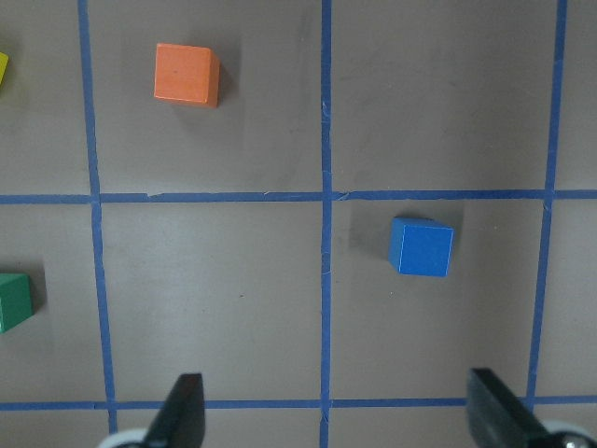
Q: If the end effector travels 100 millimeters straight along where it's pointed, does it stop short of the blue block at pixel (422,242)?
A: yes
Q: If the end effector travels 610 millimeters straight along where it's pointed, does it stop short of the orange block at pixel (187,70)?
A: no
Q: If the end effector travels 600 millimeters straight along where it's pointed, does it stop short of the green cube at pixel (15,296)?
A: no
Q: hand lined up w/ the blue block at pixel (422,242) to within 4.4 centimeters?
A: no
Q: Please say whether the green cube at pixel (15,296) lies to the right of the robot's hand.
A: no
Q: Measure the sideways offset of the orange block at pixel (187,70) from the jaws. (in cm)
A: 11.5 centimeters to the left
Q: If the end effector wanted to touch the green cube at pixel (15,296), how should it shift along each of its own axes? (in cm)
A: 31.1 centimeters to the left; 4.4 centimeters down; 28.8 centimeters forward
